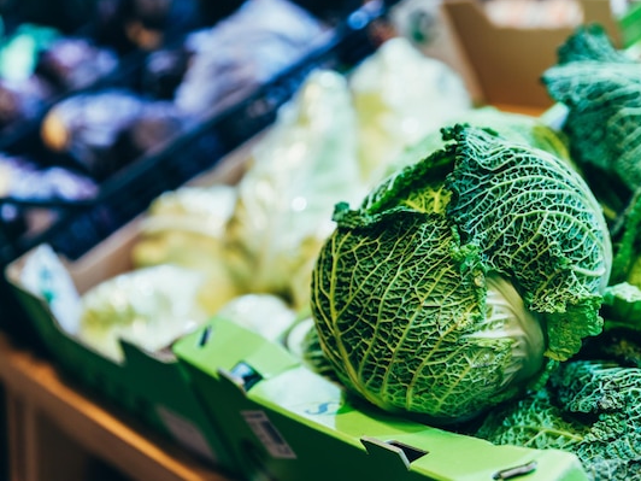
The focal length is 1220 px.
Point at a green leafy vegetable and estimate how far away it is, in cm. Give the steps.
Pixel: (462, 277)
Endpoints: (336, 371), (584, 186)
Span in pixels = √((584 - 336)² + (371 - 186)²) = 309 px
True span ≈ 22.8 cm
Depth = focal length × true span / span in pixels = 1220 × 22.8 / 309 = 90.0 cm
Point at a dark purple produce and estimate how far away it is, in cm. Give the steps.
Pixel: (94, 129)
Endpoints: (42, 139), (141, 113)
Span in pixels = √((141 - 42)² + (139 - 113)²) = 102 px
True span ≈ 12.2 cm
Depth = focal length × true span / span in pixels = 1220 × 12.2 / 102 = 145.9 cm
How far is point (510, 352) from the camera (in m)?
0.898
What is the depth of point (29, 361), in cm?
131.0
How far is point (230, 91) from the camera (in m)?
1.454
